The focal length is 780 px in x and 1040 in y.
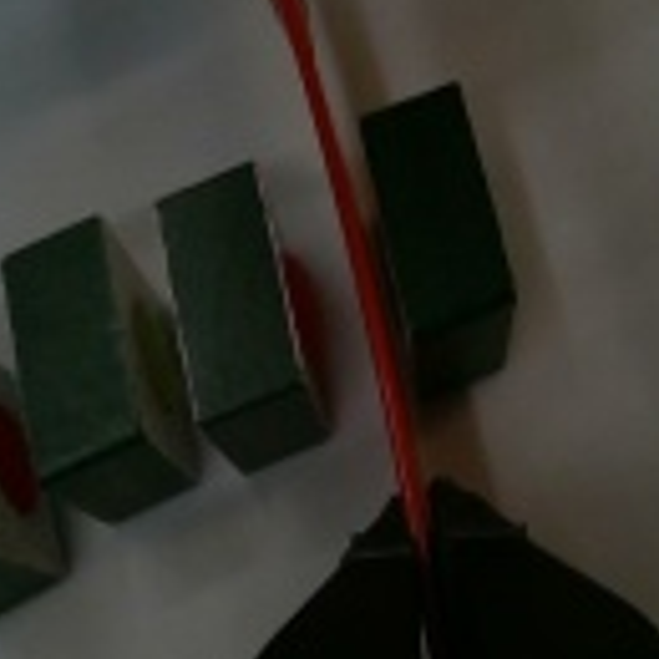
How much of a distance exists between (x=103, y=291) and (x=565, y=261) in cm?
9.4

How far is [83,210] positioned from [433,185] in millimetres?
89

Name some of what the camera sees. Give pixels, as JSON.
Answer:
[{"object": "knife", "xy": [326, 154]}]

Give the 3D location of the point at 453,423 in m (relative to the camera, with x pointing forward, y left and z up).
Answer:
(0.161, -0.026, -0.015)

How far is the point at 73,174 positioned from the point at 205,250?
0.216 ft

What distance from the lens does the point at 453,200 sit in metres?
0.140

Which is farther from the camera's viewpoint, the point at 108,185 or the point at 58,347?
the point at 108,185

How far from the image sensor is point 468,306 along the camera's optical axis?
135 millimetres

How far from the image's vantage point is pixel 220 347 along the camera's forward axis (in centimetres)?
13.5

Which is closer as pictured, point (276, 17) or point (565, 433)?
point (565, 433)

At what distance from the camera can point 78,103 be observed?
0.196 meters

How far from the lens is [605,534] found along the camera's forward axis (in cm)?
15.0

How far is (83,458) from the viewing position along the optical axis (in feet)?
0.454

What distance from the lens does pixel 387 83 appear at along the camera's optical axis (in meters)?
0.184

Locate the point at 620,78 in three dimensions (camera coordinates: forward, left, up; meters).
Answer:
(0.175, -0.067, 0.043)

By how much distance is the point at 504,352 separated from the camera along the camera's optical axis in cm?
15.4

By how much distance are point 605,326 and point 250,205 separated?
7.6 cm
